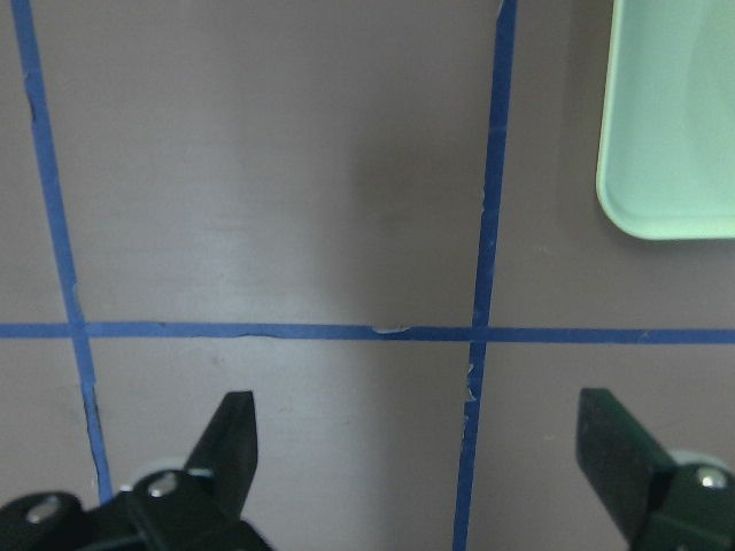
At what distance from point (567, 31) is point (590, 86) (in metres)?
0.03

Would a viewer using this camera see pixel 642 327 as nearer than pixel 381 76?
No

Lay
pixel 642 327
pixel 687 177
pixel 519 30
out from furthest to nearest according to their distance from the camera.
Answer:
pixel 642 327, pixel 687 177, pixel 519 30

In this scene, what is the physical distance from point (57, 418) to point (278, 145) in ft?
0.73

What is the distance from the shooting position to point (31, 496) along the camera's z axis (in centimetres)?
9.4

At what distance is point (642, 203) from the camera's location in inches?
11.74

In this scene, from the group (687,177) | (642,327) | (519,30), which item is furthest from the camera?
(642,327)

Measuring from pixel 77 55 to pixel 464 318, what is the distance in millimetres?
251

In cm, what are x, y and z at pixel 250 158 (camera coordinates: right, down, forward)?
(-6.8, -6.2, 29.0)

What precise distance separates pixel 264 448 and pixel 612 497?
26.1 centimetres

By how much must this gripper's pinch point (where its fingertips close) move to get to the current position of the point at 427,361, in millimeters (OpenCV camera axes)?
(20, 14, 167)

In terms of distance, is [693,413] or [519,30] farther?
[693,413]

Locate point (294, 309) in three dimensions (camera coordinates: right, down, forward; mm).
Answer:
(-48, 21, 315)

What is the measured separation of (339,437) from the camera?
341mm

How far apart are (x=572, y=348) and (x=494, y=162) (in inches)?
4.87

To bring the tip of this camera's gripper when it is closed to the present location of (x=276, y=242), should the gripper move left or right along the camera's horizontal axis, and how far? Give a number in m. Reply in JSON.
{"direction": "left", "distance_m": 0.068}

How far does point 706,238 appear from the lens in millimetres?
304

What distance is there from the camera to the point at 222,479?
0.374 feet

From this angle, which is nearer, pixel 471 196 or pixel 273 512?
pixel 471 196

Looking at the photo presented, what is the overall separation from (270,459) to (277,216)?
0.522 feet

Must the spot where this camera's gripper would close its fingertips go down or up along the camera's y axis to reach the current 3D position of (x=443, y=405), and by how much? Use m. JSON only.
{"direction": "down", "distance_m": 0.044}

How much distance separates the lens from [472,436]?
1.124 ft

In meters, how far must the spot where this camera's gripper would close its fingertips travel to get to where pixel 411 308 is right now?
0.16

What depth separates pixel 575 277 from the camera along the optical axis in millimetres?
311

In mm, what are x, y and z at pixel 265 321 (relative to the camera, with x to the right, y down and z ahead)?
(-65, 28, 318)

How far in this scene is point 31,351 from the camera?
1.061 ft

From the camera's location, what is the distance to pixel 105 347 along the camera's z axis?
1.057ft
